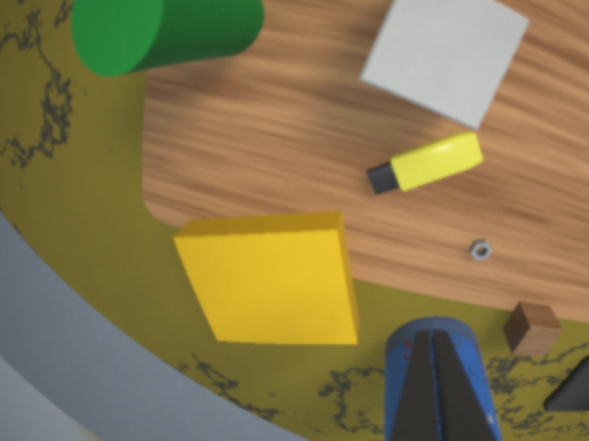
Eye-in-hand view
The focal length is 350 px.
Which would the camera see as farther away: the spot at 101,284 or the plug at 427,162?
the spot at 101,284

Estimate how far from the lens the nut at 479,244 is.
15.6 centimeters

Which one's further back, the cylinder at 159,14 or the box at 273,278?
the box

